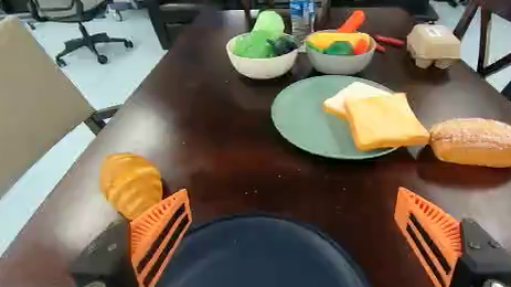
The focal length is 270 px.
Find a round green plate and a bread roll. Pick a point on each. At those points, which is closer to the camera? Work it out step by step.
Round green plate: at (300, 119), depth: about 48.0 cm
Bread roll: at (465, 141), depth: about 37.4 cm
Depths: 37.4 < 48.0
Closer to the camera: bread roll
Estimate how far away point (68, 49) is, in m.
2.351
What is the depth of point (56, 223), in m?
0.328
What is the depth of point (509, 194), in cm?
35.7
